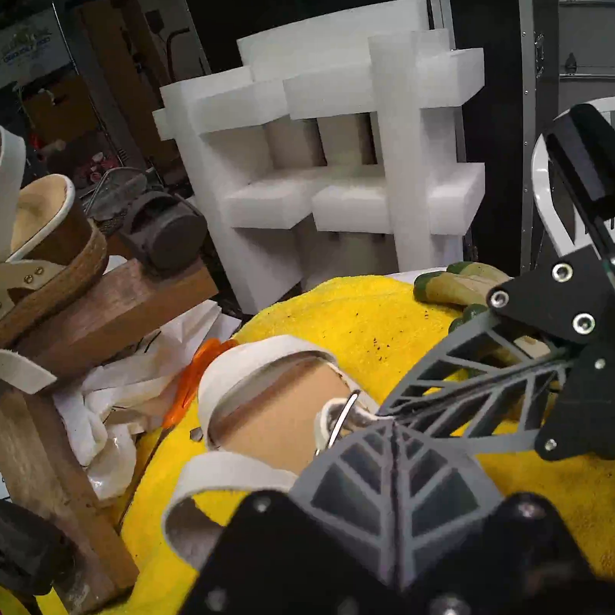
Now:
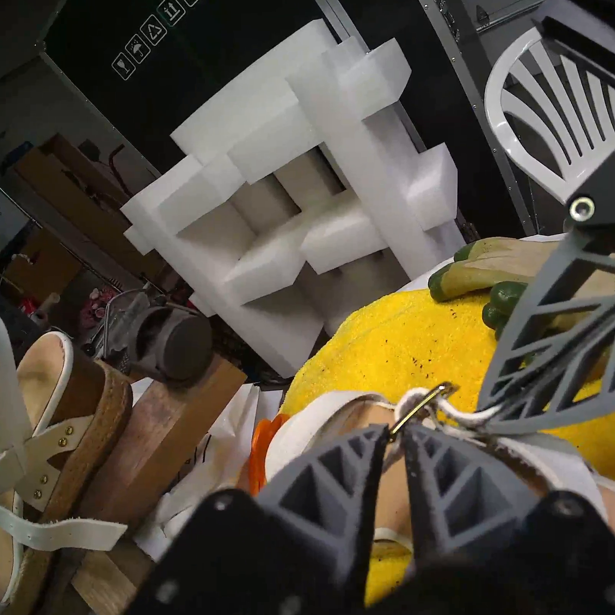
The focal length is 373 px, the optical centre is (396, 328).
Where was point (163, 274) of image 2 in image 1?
[169, 166]
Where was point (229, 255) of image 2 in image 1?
[241, 175]
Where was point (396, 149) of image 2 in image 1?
[439, 149]
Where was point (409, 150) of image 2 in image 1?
[450, 156]
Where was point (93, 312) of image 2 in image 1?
[89, 174]
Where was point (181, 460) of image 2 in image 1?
[125, 343]
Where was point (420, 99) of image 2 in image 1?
[480, 115]
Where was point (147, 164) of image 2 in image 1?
[203, 57]
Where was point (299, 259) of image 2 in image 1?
[306, 208]
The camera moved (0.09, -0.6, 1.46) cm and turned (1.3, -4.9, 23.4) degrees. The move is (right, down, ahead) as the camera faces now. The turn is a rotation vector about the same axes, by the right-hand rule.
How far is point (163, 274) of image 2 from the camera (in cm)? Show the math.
Match in image 1: (169, 166)
Lens distortion: too large to triangulate
Depth by eye ~ 193.4 cm
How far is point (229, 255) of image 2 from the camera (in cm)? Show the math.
Match in image 1: (241, 175)
Lens distortion: too large to triangulate
Depth by eye ~ 104.5 cm
